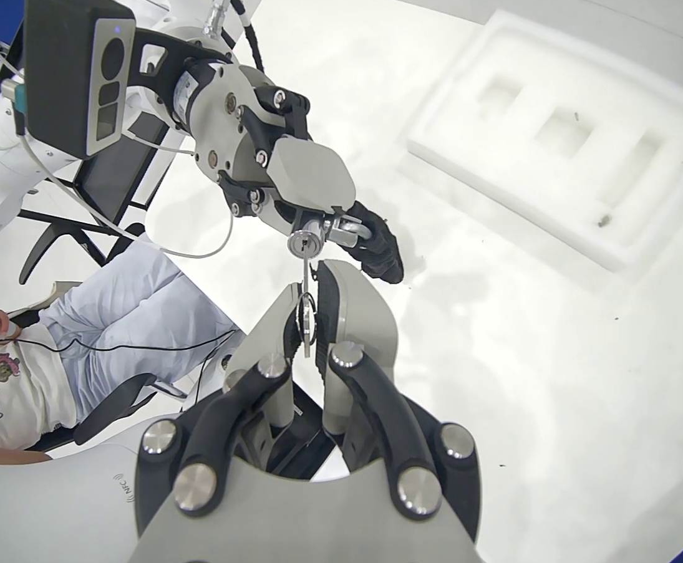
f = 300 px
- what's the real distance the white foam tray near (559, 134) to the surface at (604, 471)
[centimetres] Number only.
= 41.2
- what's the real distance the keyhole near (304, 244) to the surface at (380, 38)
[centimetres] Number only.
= 50.3
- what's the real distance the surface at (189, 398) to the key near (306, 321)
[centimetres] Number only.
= 97.5
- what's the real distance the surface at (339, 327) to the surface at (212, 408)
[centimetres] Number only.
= 4.4
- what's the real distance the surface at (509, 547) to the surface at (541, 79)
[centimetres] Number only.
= 60.3
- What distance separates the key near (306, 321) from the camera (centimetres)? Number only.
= 11.0
